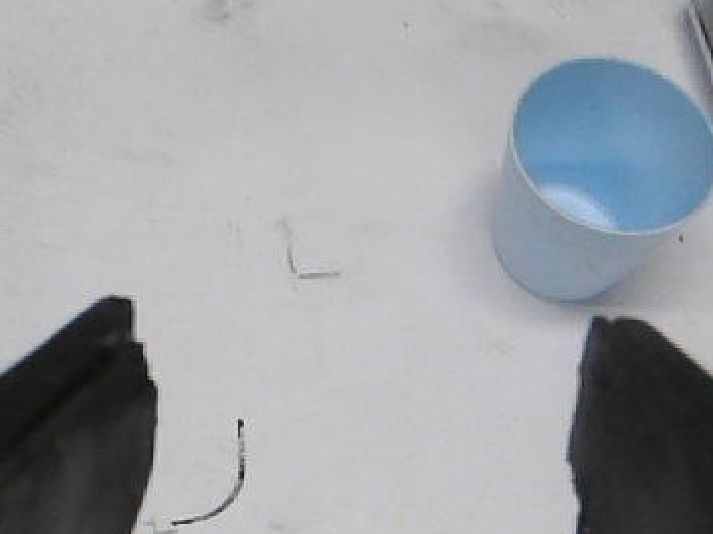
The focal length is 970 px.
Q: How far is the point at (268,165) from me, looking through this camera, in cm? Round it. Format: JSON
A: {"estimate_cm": 42}
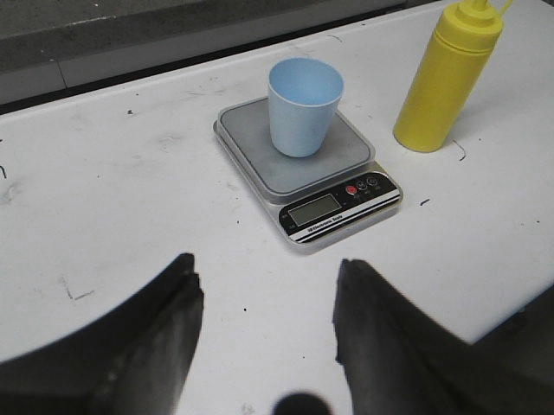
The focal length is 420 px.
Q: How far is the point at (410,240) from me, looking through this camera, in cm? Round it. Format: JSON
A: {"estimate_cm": 45}
